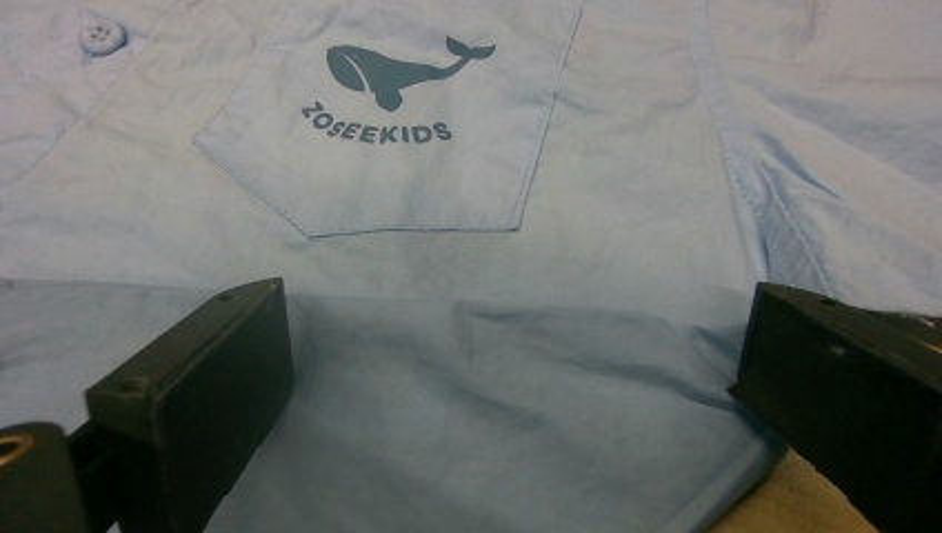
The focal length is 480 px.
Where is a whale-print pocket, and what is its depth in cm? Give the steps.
Pixel: (378, 127)
Edge pixels: (214, 118), (547, 118)
Apparent size = 547 - 214 = 333 px
Actual size ≈ 9.0 cm
Distance = focal length × actual size / apparent size = 480 × 9.0 / 333 = 13.0 cm
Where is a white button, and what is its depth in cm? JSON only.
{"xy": [103, 36], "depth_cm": 14.6}
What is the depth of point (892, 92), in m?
0.132
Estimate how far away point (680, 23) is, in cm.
14.9
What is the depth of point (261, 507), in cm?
7.8
